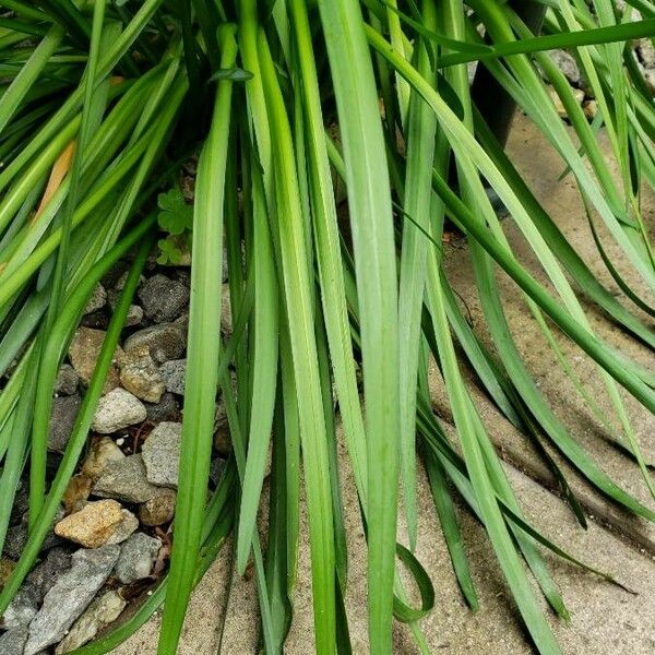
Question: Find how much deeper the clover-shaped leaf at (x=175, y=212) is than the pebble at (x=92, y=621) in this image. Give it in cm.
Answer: 7.9 centimetres

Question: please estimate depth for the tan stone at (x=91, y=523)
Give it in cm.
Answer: 50.8 centimetres

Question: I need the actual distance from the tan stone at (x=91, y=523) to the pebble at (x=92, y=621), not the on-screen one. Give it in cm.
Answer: 4.5 centimetres

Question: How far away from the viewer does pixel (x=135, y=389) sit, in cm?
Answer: 55.4 centimetres

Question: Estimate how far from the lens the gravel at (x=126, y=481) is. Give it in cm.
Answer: 52.5 centimetres

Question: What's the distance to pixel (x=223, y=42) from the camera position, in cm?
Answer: 53.9 centimetres

